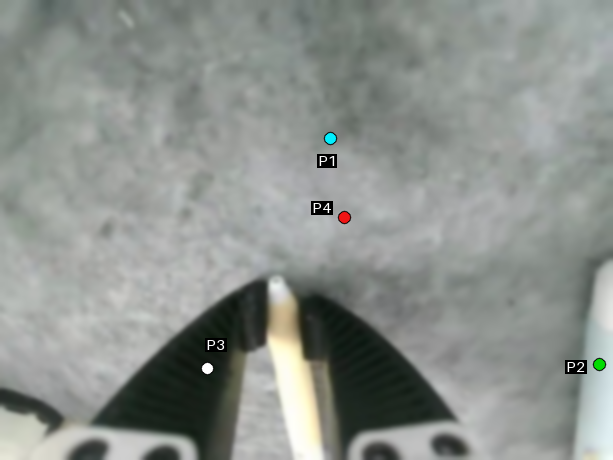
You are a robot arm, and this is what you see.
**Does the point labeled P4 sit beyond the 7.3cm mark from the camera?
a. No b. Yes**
b

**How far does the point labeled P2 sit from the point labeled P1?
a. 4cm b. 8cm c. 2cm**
b

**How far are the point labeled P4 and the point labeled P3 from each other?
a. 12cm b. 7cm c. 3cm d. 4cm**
d

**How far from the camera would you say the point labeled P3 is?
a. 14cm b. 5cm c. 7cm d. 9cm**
d

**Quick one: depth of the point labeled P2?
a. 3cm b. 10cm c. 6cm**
b

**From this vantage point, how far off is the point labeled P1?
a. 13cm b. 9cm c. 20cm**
b

